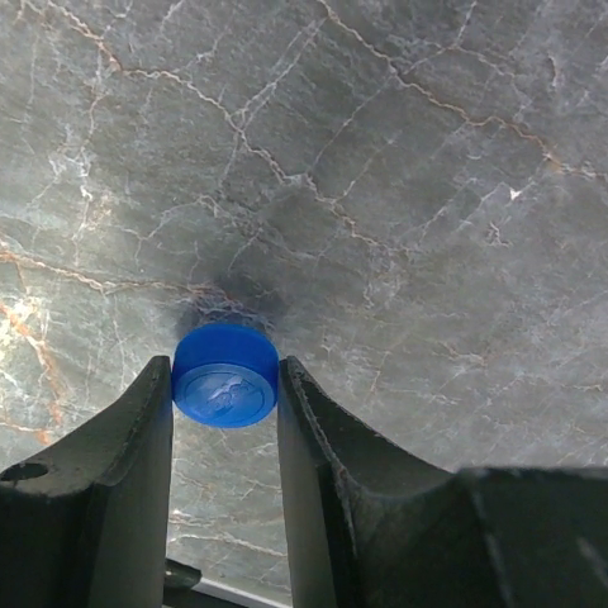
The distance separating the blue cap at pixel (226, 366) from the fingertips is 0.5 in.
